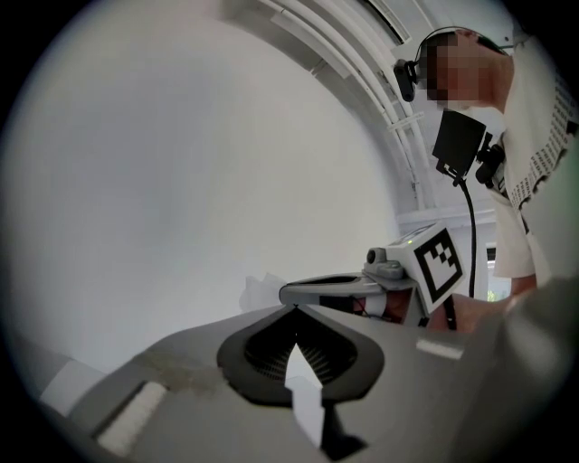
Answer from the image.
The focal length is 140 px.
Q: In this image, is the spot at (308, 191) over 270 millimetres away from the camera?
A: yep
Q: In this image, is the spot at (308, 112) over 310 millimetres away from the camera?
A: yep
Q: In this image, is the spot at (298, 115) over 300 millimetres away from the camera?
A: yep
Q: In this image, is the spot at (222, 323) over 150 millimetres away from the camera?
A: nope
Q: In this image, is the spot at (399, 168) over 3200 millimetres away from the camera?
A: nope
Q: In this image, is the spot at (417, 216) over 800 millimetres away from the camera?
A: yep
